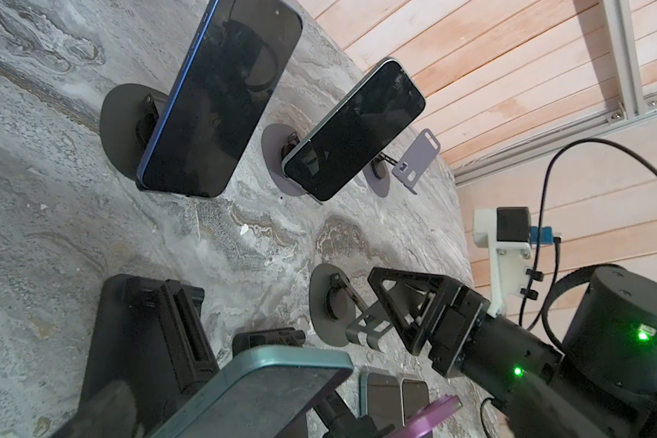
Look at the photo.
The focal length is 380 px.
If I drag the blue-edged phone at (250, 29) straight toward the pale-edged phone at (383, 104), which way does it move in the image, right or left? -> right
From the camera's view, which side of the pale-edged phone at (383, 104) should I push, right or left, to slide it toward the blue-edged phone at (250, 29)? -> right
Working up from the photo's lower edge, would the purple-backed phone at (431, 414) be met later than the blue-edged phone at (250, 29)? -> no
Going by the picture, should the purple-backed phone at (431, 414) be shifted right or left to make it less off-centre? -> left
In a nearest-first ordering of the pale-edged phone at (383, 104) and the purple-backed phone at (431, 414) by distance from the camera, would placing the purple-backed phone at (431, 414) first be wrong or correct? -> correct
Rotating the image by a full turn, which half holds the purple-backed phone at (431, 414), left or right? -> right
